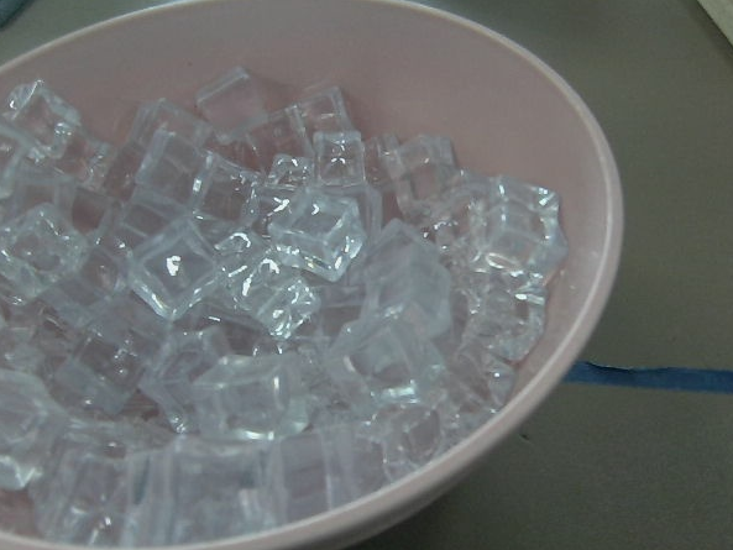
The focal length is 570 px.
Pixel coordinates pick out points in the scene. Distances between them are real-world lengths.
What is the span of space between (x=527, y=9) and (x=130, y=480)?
402 mm

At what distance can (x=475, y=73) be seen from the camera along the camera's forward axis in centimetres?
19.9

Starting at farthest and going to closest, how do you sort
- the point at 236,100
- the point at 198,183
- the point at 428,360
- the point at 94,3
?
the point at 94,3, the point at 236,100, the point at 198,183, the point at 428,360

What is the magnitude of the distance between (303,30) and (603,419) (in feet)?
0.61

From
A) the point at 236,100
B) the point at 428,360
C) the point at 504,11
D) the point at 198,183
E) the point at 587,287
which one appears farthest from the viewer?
the point at 504,11

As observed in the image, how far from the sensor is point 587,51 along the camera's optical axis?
0.37 meters

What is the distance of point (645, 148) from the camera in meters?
0.30

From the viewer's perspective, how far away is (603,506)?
18.7 centimetres

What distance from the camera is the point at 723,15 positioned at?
1.207 ft

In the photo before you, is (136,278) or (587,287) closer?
(587,287)

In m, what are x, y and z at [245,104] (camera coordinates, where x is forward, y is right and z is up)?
(0.231, -0.048, 0.068)

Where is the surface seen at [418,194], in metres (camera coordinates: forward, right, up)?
(0.213, 0.019, 0.030)

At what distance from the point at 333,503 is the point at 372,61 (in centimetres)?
16.8

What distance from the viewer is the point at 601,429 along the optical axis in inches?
8.04

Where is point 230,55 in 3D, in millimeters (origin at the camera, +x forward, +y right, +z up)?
(228, -54, 87)

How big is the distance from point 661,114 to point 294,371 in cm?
27.0

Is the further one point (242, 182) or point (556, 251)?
point (242, 182)

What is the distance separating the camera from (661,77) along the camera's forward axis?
0.34 metres

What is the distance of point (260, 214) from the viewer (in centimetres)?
21.1

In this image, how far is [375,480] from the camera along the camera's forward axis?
12.2cm

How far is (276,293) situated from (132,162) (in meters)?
0.08

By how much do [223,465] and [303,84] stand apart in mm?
167

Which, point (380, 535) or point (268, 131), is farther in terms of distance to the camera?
point (268, 131)
